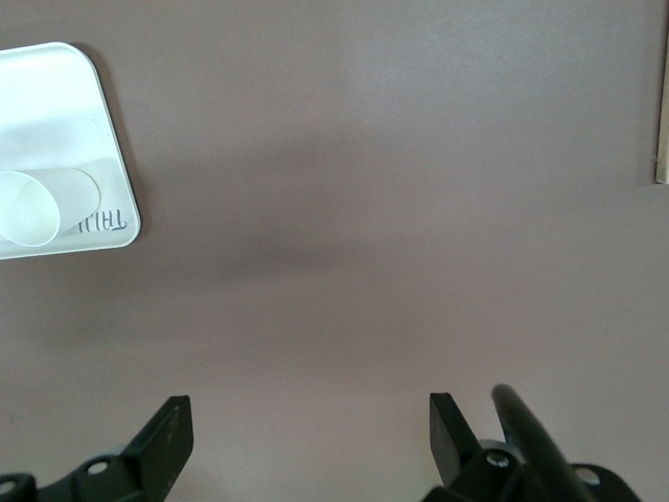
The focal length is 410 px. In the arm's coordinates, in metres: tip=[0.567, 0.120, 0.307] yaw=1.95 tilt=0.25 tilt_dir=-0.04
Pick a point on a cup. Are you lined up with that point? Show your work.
Cup: at (43, 220)
Going straight down, the gripper lands at: (352, 213)
Offset right in the image ~ -0.331 m
Offset up in the image ~ 0.001 m
Image right, in the arm's axes = (cos(yaw), sin(yaw)) = (cos(1.95), sin(1.95)) = (-0.370, 0.929)
Image up, in the arm's axes = (-sin(yaw), cos(yaw)) = (-0.929, -0.370)
Move = offset right * image right + offset up * image up = -0.331 * (-0.370, 0.929) + 0.001 * (-0.929, -0.370) = (0.122, -0.308) m
Target = tip + move = (0.567, 0.120) + (0.122, -0.308) = (0.689, -0.188) m
Length of the move = sqrt(0.122**2 + (-0.308)**2) = 0.331 m
Lined up (within 0.02 m)? 0.331 >= 0.02, so no
